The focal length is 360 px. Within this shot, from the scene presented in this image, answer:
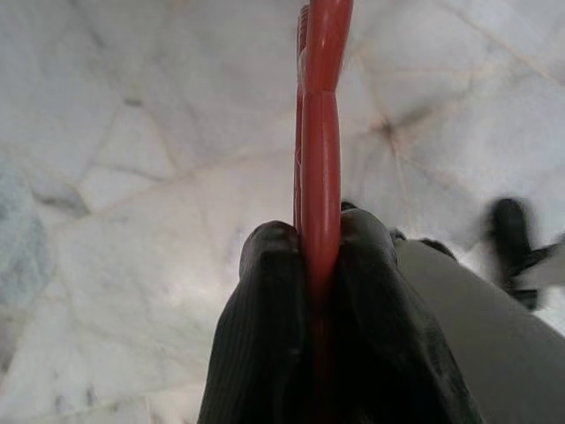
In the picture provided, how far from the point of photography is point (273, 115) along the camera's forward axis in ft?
2.11

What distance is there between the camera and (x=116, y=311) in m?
0.69

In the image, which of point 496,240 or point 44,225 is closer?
point 496,240

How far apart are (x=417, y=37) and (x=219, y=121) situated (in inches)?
14.99

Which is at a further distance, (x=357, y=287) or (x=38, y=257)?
(x=38, y=257)

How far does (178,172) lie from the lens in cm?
66.6

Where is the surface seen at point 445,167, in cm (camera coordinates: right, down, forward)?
(28.0, -8.0, 63.2)

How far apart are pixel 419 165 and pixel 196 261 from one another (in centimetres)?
44.6

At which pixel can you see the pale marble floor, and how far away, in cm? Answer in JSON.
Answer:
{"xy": [132, 133], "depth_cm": 66.9}

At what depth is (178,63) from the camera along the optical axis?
652 millimetres

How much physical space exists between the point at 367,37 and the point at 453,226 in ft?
1.21

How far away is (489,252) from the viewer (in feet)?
2.02

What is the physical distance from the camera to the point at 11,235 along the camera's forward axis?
27.79 inches

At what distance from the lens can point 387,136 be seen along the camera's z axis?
633 millimetres

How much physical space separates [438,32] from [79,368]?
3.056ft

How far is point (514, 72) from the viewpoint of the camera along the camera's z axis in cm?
62.0

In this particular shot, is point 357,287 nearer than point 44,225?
Yes

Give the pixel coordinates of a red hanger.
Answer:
(318,133)

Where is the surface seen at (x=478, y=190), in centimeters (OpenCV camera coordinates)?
(33.9, -3.9, 63.2)
